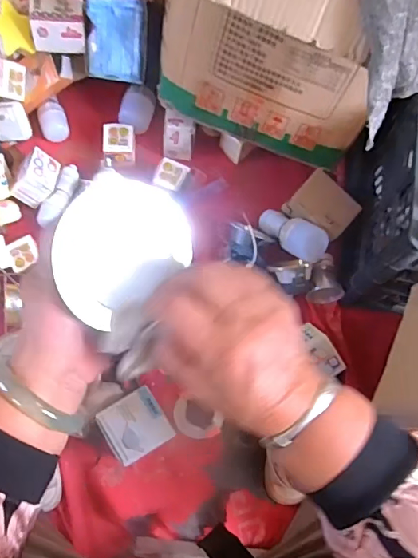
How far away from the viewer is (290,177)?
0.99 m

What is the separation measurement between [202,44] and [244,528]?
2.467 ft

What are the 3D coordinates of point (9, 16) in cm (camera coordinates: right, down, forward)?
(-33.0, -41.1, 84.5)

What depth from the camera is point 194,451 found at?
77.2cm

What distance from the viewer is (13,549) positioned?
0.28 meters

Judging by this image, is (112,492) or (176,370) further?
(112,492)

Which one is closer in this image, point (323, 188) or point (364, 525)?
point (364, 525)

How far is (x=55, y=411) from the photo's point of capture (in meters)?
0.29

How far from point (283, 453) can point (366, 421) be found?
0.191ft

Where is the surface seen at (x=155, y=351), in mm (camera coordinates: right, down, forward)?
(-34, 49, 286)

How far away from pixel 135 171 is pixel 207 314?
2.489ft

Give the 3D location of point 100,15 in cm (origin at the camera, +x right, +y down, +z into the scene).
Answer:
(-17.8, -40.5, 83.8)

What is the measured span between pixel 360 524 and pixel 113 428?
50.1 centimetres

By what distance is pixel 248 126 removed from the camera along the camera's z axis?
80.0 cm

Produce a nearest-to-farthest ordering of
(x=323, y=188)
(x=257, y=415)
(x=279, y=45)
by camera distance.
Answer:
(x=257, y=415)
(x=279, y=45)
(x=323, y=188)

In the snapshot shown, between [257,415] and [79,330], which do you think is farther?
[79,330]

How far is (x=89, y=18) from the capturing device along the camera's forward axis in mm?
844

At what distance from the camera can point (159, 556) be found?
67.8 centimetres

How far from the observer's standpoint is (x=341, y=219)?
2.729ft

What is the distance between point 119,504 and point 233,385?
620mm

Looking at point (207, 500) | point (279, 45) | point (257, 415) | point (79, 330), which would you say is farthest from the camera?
point (207, 500)

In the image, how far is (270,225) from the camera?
2.899ft

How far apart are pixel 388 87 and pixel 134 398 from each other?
1.775ft
